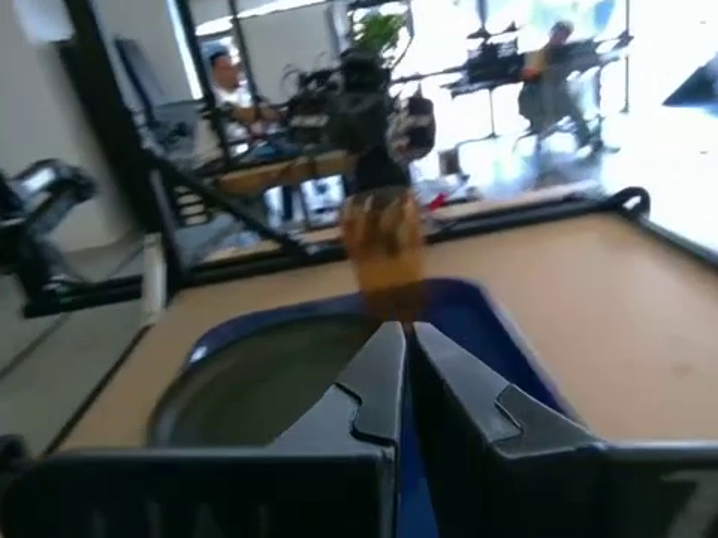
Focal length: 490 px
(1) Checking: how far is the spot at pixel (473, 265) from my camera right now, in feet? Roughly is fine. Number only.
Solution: 2
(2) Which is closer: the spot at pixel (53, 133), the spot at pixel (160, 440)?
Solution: spot at pixel (160, 440)
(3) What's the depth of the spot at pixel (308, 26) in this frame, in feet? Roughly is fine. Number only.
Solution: 12
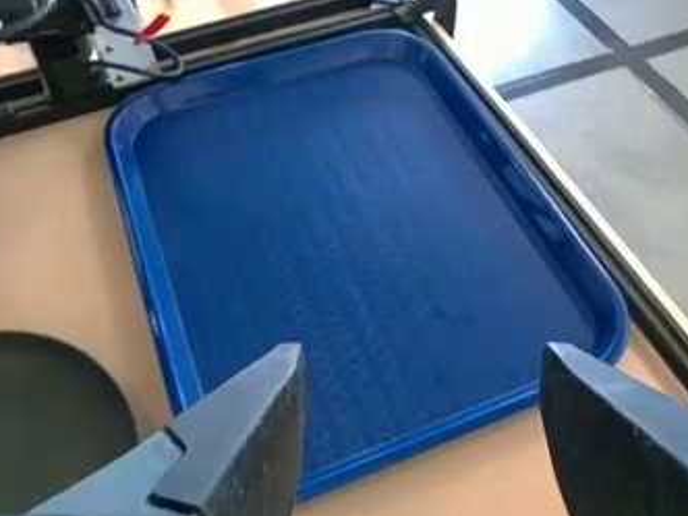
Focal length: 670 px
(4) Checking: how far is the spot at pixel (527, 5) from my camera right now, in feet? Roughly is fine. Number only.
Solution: 8
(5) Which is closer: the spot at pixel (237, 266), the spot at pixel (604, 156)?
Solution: spot at pixel (237, 266)
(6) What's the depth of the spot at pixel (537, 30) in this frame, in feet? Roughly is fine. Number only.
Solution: 7
